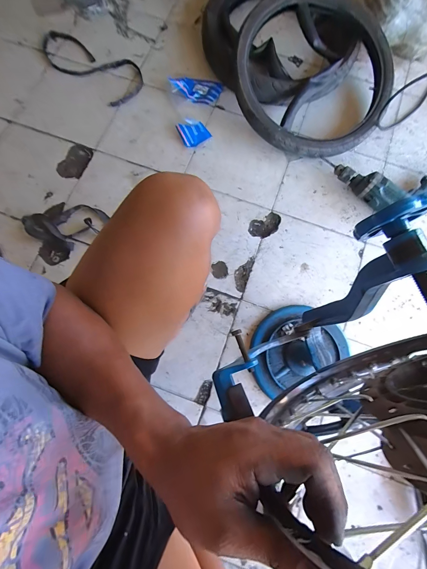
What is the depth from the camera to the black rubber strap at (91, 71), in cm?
84.9
